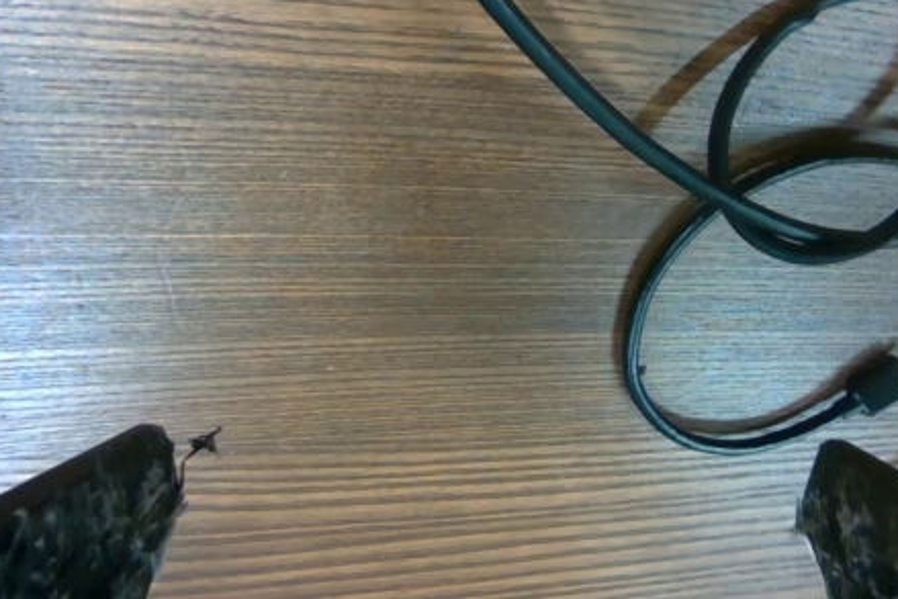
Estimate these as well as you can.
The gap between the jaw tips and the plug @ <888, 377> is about 8.2 inches.
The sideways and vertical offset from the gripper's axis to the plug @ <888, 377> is 5.7 inches to the right and 3.3 inches down.
